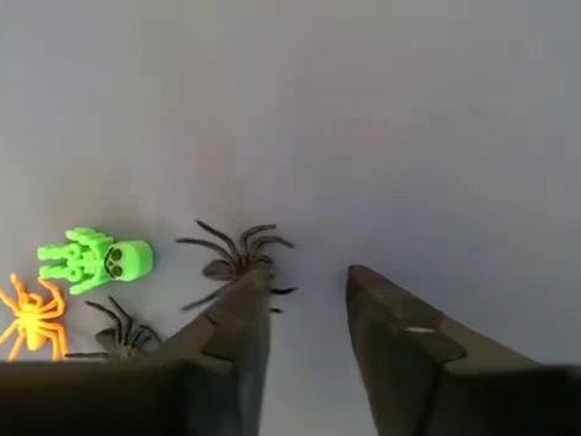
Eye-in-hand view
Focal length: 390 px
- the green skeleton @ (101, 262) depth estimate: 4 inches
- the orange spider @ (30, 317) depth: 5 inches
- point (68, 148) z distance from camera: 5 inches
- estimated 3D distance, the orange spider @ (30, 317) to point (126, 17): 4 inches
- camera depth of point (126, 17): 4 inches
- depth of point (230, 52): 4 inches
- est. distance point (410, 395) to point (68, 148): 5 inches
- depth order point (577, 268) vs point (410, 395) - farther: point (577, 268)
